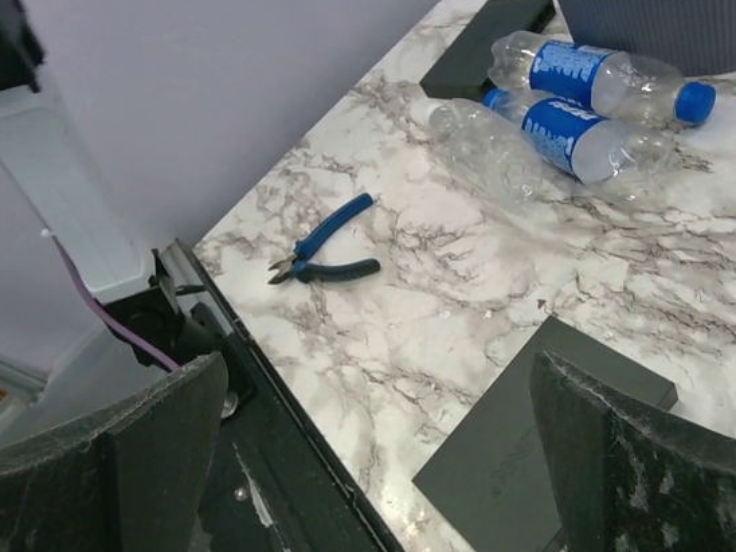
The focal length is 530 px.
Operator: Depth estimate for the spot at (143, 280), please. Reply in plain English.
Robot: The distance from the camera to the spot at (143, 280) is 0.497 m.
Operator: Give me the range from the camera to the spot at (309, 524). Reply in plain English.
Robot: Measured from the camera, the spot at (309, 524) is 0.420 m away.
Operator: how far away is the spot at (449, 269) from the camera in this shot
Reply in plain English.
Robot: The estimated depth of the spot at (449, 269) from the camera is 0.497 m.
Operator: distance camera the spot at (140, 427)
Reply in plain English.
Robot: The z-distance from the camera to the spot at (140, 427) is 0.102 m.
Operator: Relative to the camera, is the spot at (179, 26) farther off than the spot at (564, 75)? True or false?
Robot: true
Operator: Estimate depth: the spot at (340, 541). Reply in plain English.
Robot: The depth of the spot at (340, 541) is 0.396 m.
